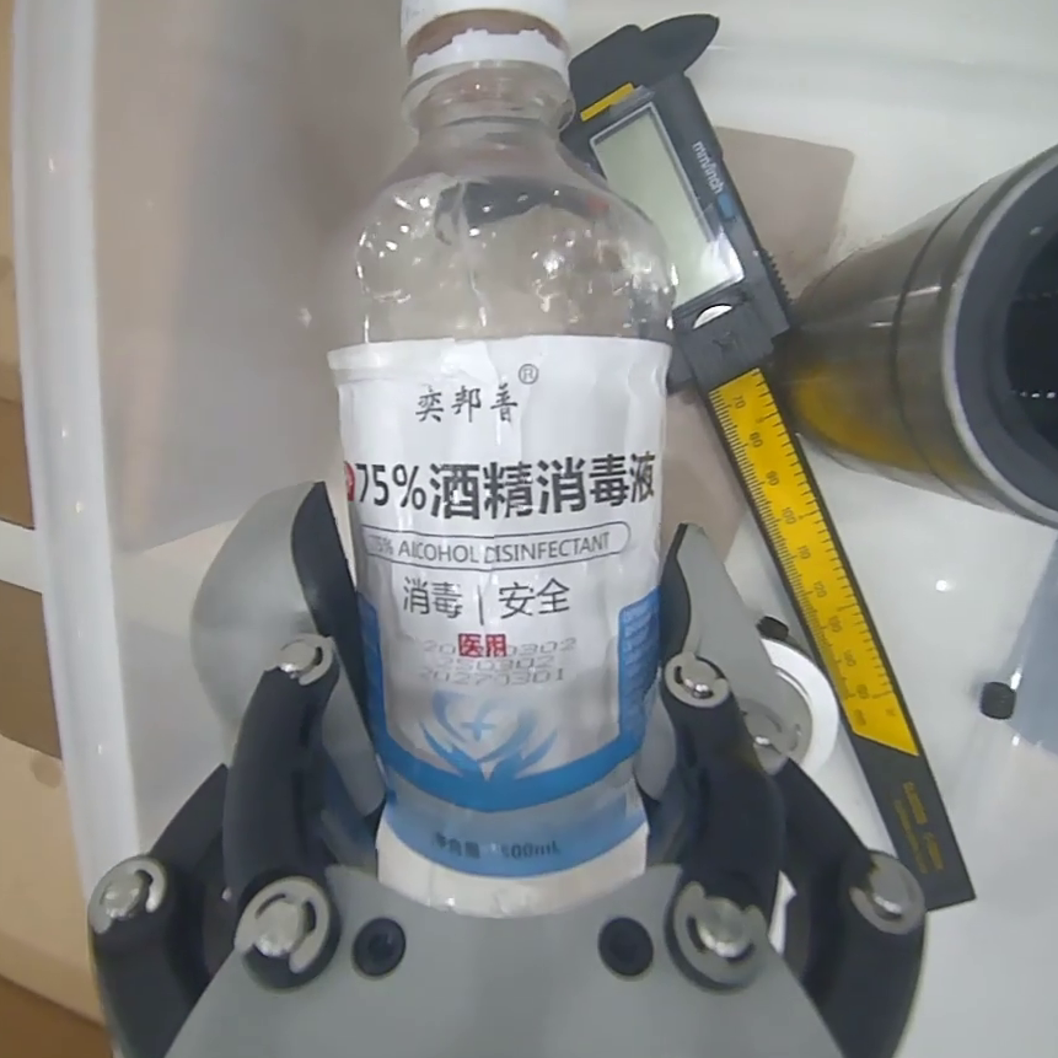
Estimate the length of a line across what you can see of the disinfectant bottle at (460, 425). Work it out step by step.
Actual span ≈ 5.3 cm
Edges: (339, 420), (663, 434)
Span in pixels = √((663 - 339)² + (434 - 420)²) = 324 px
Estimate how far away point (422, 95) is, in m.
0.092
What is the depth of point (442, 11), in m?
0.085
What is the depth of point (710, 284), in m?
0.122
